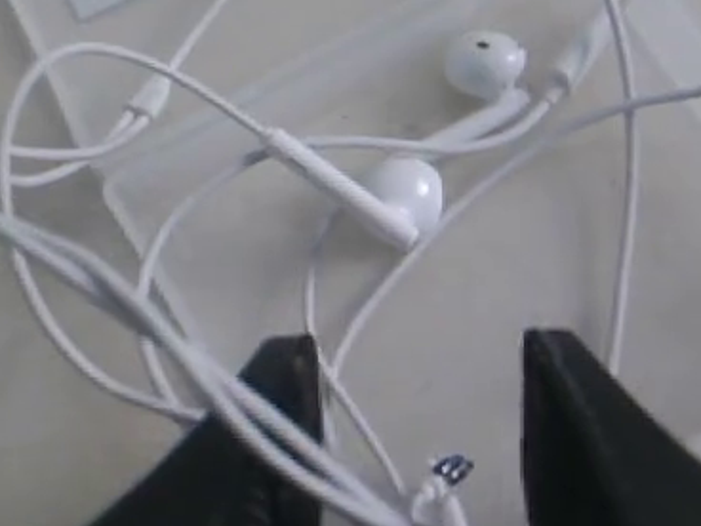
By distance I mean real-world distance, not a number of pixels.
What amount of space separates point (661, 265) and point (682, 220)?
0.010 m

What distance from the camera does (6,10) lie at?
7.40 inches

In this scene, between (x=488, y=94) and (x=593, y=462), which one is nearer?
(x=593, y=462)

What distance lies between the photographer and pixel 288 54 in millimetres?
184

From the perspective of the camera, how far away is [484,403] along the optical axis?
169 mm

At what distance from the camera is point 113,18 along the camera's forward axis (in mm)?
186

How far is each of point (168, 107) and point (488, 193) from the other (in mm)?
64

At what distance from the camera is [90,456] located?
168 mm

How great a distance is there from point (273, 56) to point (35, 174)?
50 millimetres

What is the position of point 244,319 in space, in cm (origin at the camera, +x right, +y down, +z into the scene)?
(-1.9, 1.0, 17.2)

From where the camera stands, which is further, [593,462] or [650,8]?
[650,8]

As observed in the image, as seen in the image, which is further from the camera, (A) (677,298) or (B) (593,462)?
(A) (677,298)

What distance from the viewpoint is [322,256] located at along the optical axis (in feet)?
0.574

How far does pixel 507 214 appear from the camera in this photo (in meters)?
0.177

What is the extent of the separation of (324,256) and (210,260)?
2.1 cm

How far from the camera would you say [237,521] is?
3.12 inches

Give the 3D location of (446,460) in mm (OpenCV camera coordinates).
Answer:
(17, 33, 165)

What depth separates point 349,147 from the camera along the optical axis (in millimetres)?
179

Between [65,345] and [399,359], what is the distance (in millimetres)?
58

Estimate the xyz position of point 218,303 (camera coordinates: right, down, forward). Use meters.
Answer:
(-0.024, 0.007, 0.173)

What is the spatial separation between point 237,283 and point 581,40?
0.084m
